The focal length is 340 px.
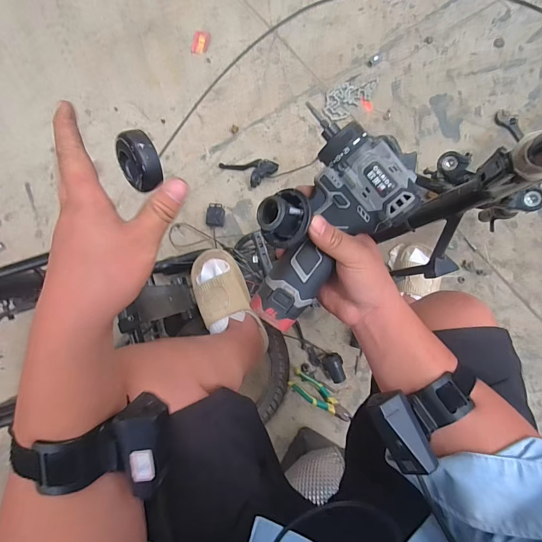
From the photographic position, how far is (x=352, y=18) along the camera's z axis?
994mm

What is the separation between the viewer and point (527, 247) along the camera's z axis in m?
0.886

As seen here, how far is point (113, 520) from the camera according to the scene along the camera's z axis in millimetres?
248

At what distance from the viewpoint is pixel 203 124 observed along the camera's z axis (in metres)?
0.993

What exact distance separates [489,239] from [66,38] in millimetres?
1409

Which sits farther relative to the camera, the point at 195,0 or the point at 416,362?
the point at 195,0

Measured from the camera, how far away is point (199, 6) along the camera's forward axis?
103.9 centimetres

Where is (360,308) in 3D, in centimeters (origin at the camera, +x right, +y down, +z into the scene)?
(9.1, 3.8, 33.9)

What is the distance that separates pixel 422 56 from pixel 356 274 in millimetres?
961

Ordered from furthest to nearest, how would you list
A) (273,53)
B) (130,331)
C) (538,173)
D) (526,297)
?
(273,53)
(526,297)
(130,331)
(538,173)

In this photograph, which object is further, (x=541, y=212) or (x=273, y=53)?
(x=273, y=53)

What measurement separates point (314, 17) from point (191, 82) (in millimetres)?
418

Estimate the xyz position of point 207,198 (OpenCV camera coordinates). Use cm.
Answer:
(-18.5, -21.1, 97.2)

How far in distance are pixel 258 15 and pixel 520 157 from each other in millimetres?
1009

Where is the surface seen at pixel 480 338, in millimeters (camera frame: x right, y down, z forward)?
(223, 72, 357)

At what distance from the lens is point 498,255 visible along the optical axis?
34.94 inches

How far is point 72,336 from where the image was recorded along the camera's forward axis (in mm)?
222

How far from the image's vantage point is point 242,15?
102.5 centimetres

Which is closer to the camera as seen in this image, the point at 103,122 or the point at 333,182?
the point at 333,182

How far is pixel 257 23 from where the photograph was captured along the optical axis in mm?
1019

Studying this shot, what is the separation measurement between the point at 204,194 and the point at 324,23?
627 millimetres

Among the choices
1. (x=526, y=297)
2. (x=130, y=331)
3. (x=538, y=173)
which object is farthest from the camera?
(x=526, y=297)

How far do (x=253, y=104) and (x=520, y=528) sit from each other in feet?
3.389
